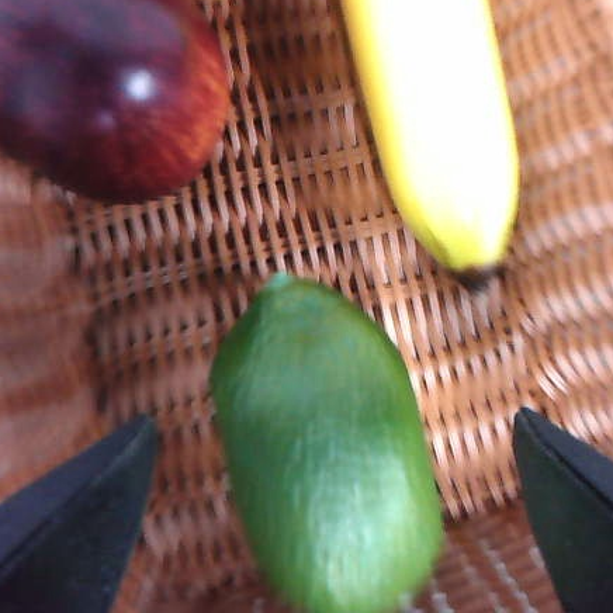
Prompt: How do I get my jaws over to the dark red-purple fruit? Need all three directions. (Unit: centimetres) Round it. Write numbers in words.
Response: Left by six centimetres, up by six centimetres, forward by five centimetres.

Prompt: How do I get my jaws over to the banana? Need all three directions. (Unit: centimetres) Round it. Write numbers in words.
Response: Right by two centimetres, up by six centimetres, forward by eight centimetres.

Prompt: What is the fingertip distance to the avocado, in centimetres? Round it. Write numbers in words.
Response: Two centimetres.

